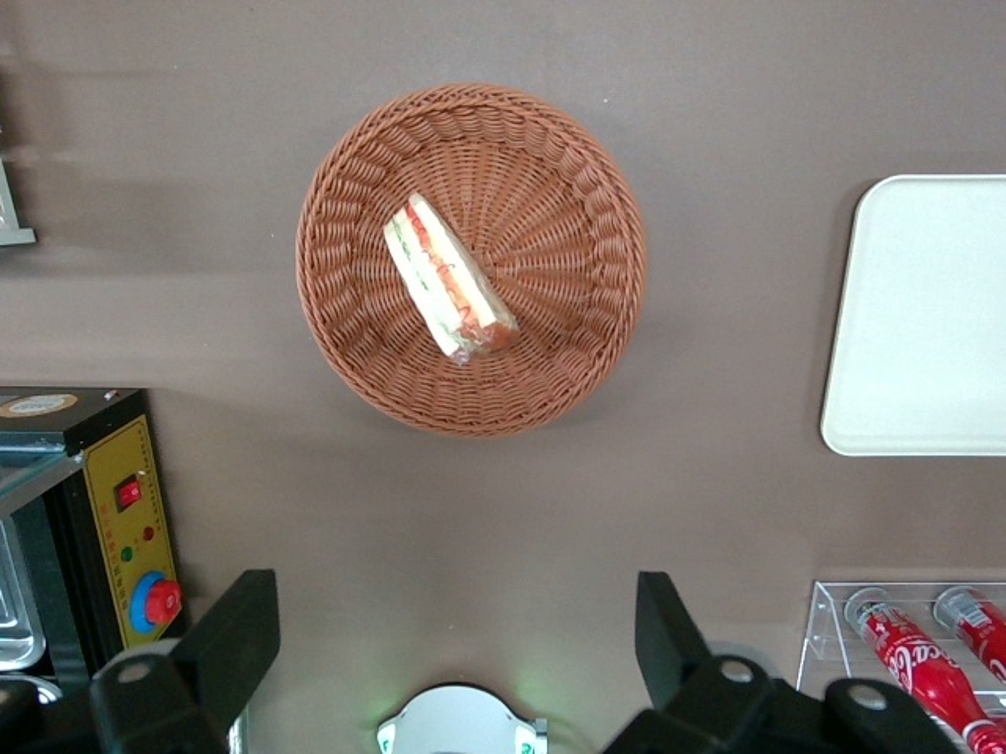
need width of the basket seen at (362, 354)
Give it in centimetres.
About 29.2 cm, judging by the image.
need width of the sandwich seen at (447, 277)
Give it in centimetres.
About 5.7 cm, judging by the image.
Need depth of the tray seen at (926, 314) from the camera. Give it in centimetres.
It's roughly 56.7 cm from the lens.
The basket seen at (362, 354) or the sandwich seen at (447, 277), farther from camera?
The basket is the farther one.
